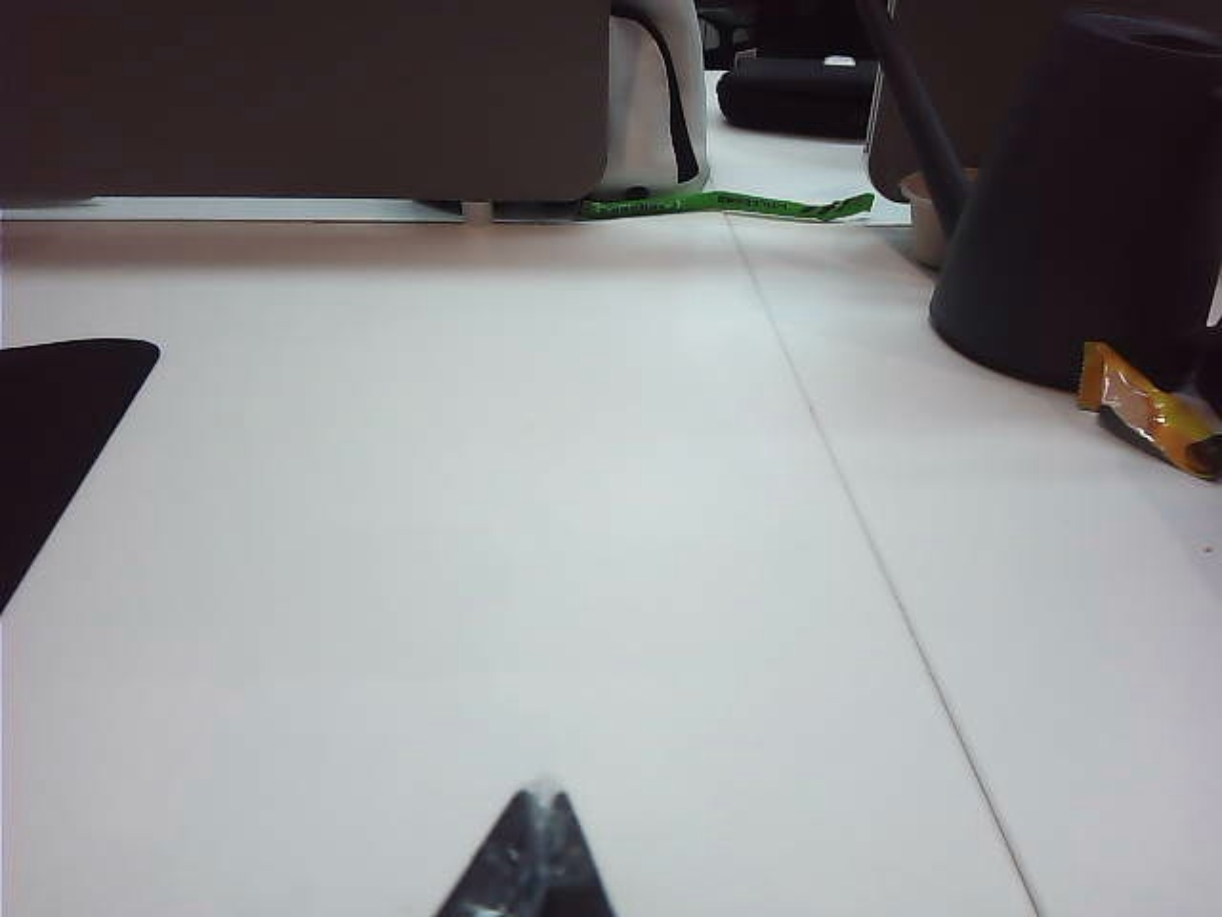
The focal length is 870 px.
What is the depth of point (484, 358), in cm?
49.1
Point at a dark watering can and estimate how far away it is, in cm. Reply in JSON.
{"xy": [1083, 237], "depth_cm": 44.4}
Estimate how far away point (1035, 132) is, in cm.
45.3
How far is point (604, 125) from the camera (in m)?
0.644
